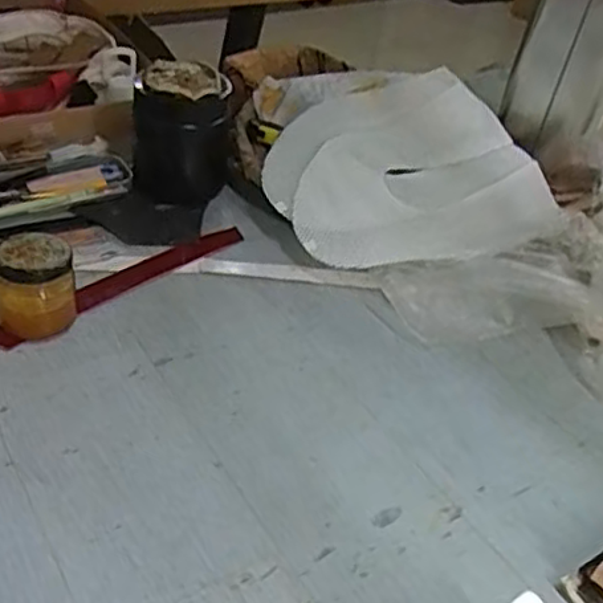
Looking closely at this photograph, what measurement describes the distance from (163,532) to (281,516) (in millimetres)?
77

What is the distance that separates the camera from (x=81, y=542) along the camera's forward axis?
459 millimetres

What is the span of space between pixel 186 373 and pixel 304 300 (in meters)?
0.14

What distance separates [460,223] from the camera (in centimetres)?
70.9

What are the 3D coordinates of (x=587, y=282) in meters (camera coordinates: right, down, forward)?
(0.234, -0.015, 0.650)

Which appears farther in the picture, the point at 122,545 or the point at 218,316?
the point at 218,316

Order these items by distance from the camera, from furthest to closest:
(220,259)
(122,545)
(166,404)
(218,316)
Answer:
(220,259), (218,316), (166,404), (122,545)

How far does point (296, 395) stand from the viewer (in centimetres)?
57.9

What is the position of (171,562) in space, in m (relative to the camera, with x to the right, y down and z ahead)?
(-0.079, 0.159, 0.457)

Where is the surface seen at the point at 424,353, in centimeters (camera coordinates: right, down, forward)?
(10.1, 4.3, 64.0)

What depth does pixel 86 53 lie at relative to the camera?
2.828 ft

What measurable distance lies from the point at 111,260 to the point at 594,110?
0.54m

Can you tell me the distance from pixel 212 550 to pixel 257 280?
0.906ft

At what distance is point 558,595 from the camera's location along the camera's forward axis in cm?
48.0

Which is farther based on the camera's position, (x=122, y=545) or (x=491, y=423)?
(x=491, y=423)

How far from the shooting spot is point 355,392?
1.944 feet

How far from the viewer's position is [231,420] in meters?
0.55

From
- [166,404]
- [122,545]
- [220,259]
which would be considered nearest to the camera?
[122,545]

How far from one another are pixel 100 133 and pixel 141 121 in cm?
12.1

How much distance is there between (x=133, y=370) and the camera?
22.48 inches

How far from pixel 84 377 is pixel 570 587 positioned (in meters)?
0.36

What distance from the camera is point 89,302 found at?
624 millimetres
